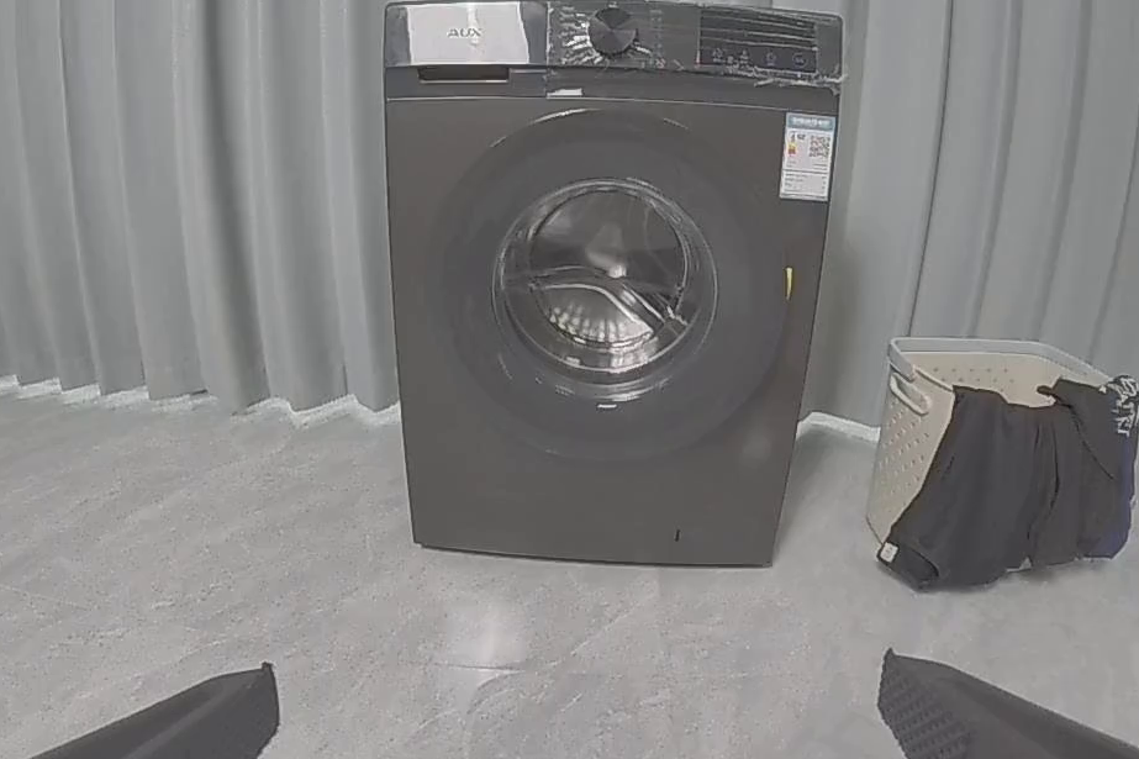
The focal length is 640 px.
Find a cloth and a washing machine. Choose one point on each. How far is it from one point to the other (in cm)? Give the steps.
Cloth: at (1022, 483), depth ≈ 82.9 cm
Washing machine: at (610, 179), depth ≈ 80.5 cm
Gap across the image ≈ 75.5 cm
Depth gap = 82.9 - 80.5 = 2.4 cm
Straight-line distance = √(gap across the image² + depth gap²) = √(75.5² + 2.4²) = 75.5 cm
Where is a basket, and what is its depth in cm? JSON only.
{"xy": [915, 370], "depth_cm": 94.7}
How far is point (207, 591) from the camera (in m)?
0.914
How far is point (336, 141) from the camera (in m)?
1.313
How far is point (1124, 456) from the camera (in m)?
0.819
